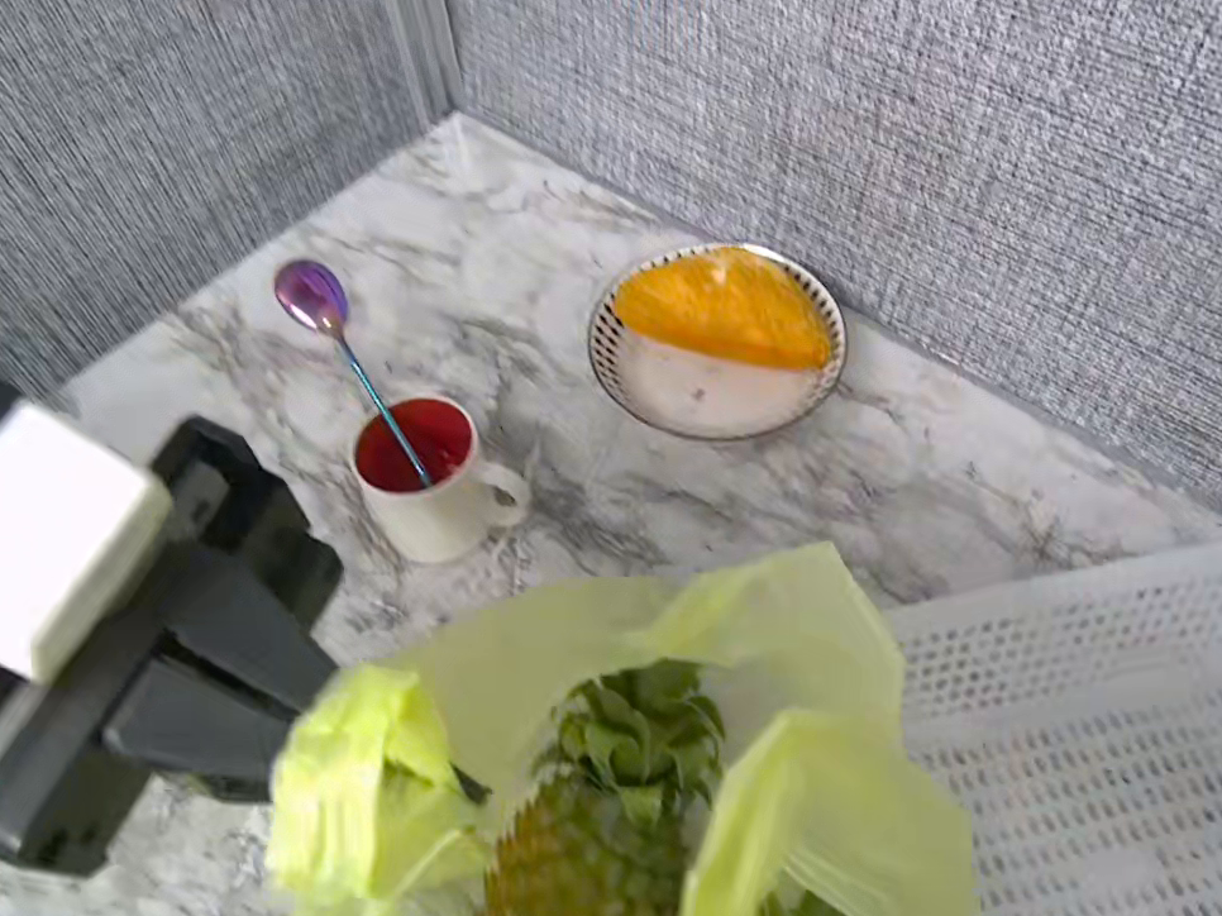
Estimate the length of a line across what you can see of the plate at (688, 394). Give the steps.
Physical span ≈ 20.9 cm
Opposite edges: (588, 341), (845, 341)
Apparent span = 845 - 588 = 257 px
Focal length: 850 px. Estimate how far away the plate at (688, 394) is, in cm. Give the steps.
Distance = focal length × physical span / apparent span = 850 × 20.9 / 257 = 69.1 cm
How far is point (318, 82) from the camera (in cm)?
80.6
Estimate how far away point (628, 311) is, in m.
0.696
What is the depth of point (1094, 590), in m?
0.481
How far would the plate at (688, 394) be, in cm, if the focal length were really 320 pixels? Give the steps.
Distance = focal length × physical span / apparent span = 320 × 20.9 / 257 = 26.0 cm
